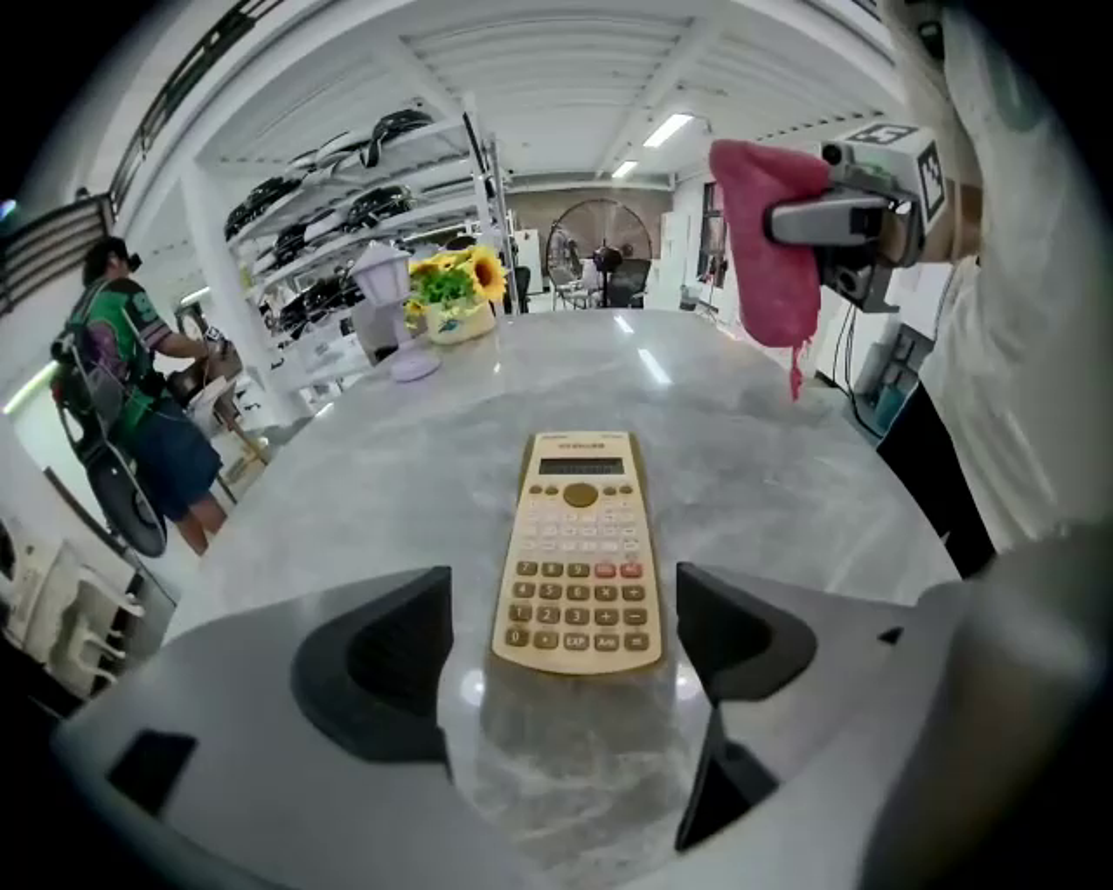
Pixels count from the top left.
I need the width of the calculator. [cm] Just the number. 7.5
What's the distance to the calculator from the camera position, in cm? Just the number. 12.6
